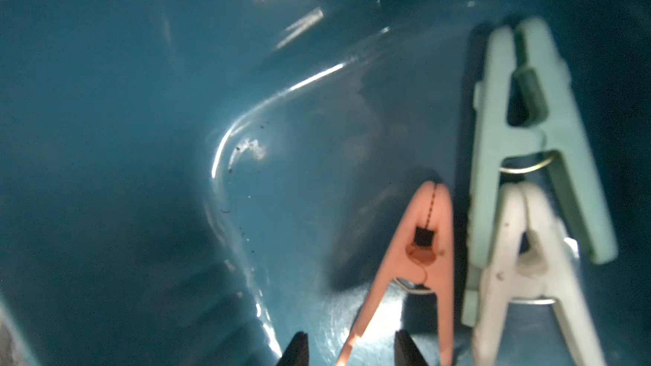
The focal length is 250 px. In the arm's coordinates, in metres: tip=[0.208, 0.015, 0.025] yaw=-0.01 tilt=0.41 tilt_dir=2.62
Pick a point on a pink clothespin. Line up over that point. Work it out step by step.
Pink clothespin: pixel (417, 260)
Going straight down, the gripper lands at: (357, 335)
Gap right in the picture ≈ 0.021 m
Gap up in the picture ≈ 0.035 m
Picture right, in the arm's axes = (cos(yaw), sin(yaw)) = (cos(-0.01), sin(-0.01)) = (1.000, -0.010)
Picture up, in the arm's axes = (-sin(yaw), cos(yaw)) = (0.010, 1.000)
Move = gap right × picture right + gap up × picture up = 0.021 × (1.000, -0.010) + 0.035 × (0.010, 1.000) = (0.021, 0.035) m
New position = tip + move = (0.208, 0.015) + (0.021, 0.035) = (0.229, 0.050) m
Distance to move = √(0.021² + 0.035²) = 0.041 m
Already lined up (within 0.02 m)? 0.041 ≥ 0.02, so no
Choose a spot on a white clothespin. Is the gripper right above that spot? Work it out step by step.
White clothespin: pixel (536, 274)
Going straight down, the gripper lands at: (357, 335)
Gap right in the picture ≈ 0.052 m
Gap up in the picture ≈ 0.040 m
Picture right, in the arm's axes = (cos(yaw), sin(yaw)) = (cos(-0.01), sin(-0.01)) = (1.000, -0.010)
Picture up, in the arm's axes = (-sin(yaw), cos(yaw)) = (0.010, 1.000)
Move = gap right × picture right + gap up × picture up = 0.052 × (1.000, -0.010) + 0.040 × (0.010, 1.000) = (0.052, 0.039) m
New position = tip + move = (0.208, 0.015) + (0.052, 0.039) = (0.260, 0.054) m
Distance to move = √(0.052² + 0.039²) = 0.065 m
Lined up (within 0.02 m)? 0.065 ≥ 0.02, so no
